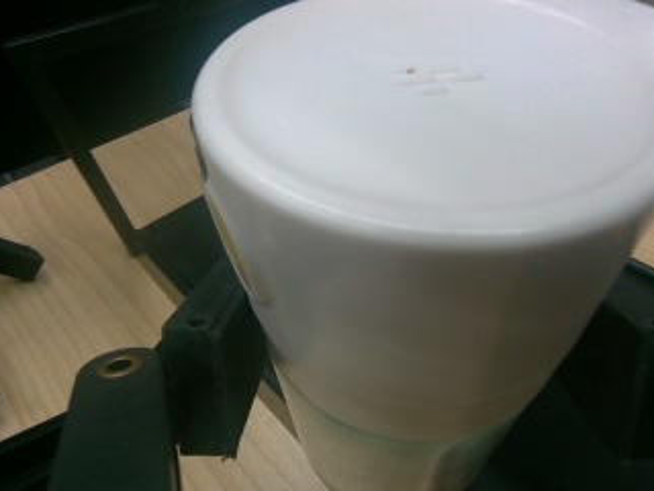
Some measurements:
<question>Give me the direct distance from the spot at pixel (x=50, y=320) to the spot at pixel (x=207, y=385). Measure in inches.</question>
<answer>9.0</answer>
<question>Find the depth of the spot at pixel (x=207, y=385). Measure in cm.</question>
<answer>7.1</answer>
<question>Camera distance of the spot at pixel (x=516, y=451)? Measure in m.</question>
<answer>0.175</answer>
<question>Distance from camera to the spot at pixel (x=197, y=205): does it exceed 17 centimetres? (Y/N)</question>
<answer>Y.</answer>
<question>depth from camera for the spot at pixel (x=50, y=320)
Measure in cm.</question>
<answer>25.8</answer>
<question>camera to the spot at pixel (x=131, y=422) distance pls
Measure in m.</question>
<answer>0.056</answer>
